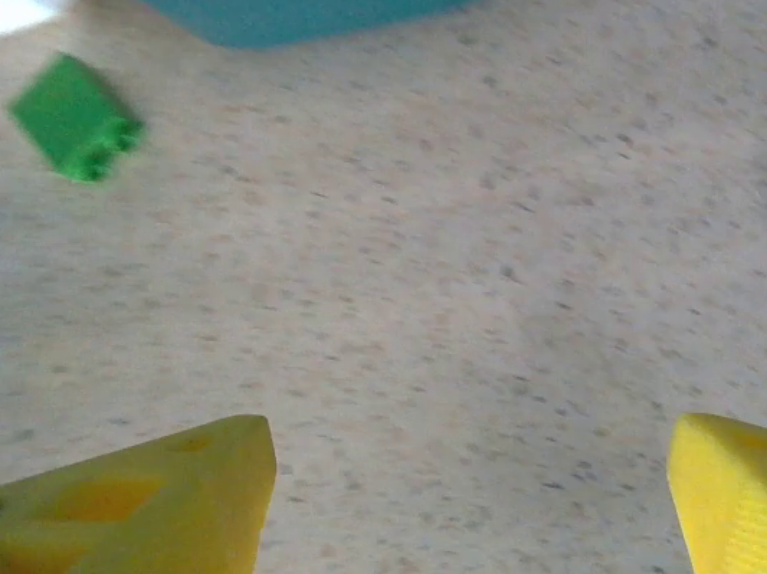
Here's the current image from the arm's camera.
the green brick located at <71, 112> grasp width - 1.7 inches
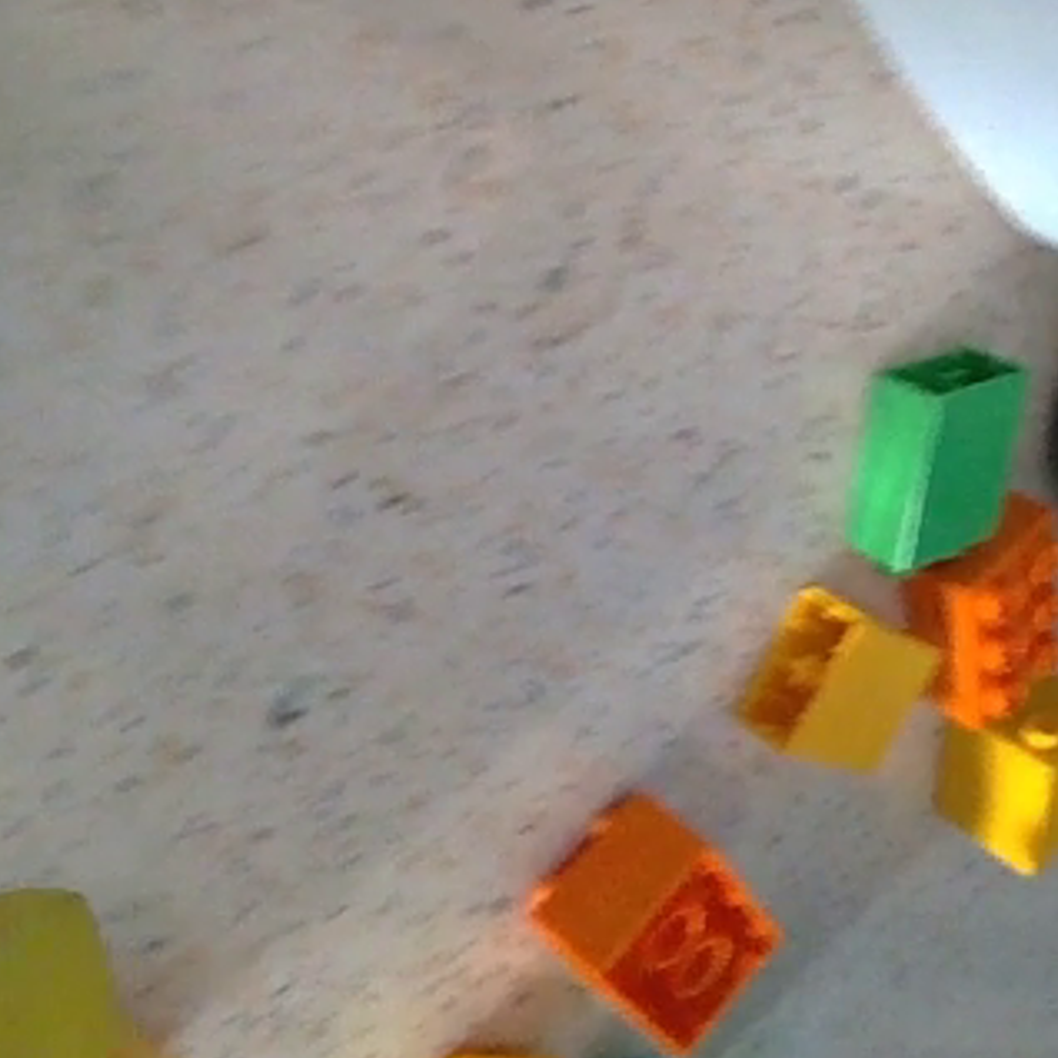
the orange brick located at <653, 919> grasp width - 1.2 inches
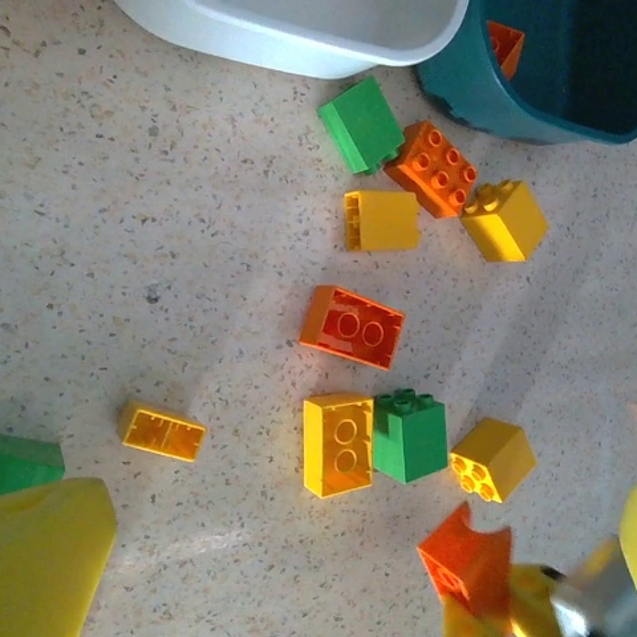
the green lego located at <362, 126> grasp width - 1.3 inches
